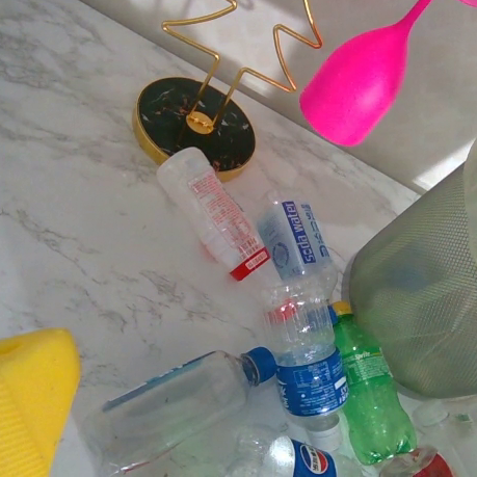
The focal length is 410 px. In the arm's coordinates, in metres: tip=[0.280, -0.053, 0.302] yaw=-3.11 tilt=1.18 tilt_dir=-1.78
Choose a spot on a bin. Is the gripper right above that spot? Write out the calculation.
Bin: pixel (435, 290)
Spot straight below the gripper: (96, 449)
Gap right in the picture: about 0.247 m
Gap up in the picture: about 0.136 m
Picture right, in the arm's axes = (cos(yaw), sin(yaw)) = (cos(-3.11), sin(-3.11)) = (-1.000, -0.032)
Picture up, in the arm's axes = (-sin(yaw), cos(yaw)) = (0.032, -1.000)
Move = gap right * picture right + gap up * picture up = 0.247 * (-1.000, -0.032) + 0.136 * (0.032, -1.000) = (-0.243, -0.144) m
Goal = tip + move = (0.280, -0.053) + (-0.243, -0.144) = (0.037, -0.197) m
Length of the move = sqrt((-0.243)^2 + (-0.144)^2) = 0.282 m
Lined up (within 0.02 m)? 0.282 >= 0.02, so no
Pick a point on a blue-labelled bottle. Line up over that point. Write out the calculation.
Blue-labelled bottle: pixel (311, 363)
Spot straight below the gripper: (96, 449)
Gap right in the picture: about 0.157 m
Gap up in the picture: about 0.075 m
Picture right, in the arm's axes = (cos(yaw), sin(yaw)) = (cos(-3.11), sin(-3.11)) = (-1.000, -0.032)
Picture up, in the arm's axes = (-sin(yaw), cos(yaw)) = (0.032, -1.000)
Move = gap right * picture right + gap up * picture up = 0.157 * (-1.000, -0.032) + 0.075 * (0.032, -1.000) = (-0.155, -0.080) m
Goal = tip + move = (0.280, -0.053) + (-0.155, -0.080) = (0.125, -0.133) m
Length of the move = sqrt((-0.155)^2 + (-0.080)^2) = 0.174 m
Lined up before moving (within 0.02 m)? 0.174 >= 0.02, so no
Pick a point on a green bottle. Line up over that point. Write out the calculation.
Green bottle: pixel (373, 394)
Spot straight below the gripper: (96, 449)
Gap right in the picture: about 0.237 m
Gap up in the picture: about 0.060 m
Picture right, in the arm's axes = (cos(yaw), sin(yaw)) = (cos(-3.11), sin(-3.11)) = (-1.000, -0.032)
Picture up, in the arm's axes = (-sin(yaw), cos(yaw)) = (0.032, -1.000)
Move = gap right * picture right + gap up * picture up = 0.237 * (-1.000, -0.032) + 0.060 * (0.032, -1.000) = (-0.235, -0.068) m
Goal = tip + move = (0.280, -0.053) + (-0.235, -0.068) = (0.045, -0.121) m
Length of the move = sqrt((-0.235)^2 + (-0.068)^2) = 0.245 m
Lined up before moving (within 0.02 m)? 0.245 >= 0.02, so no
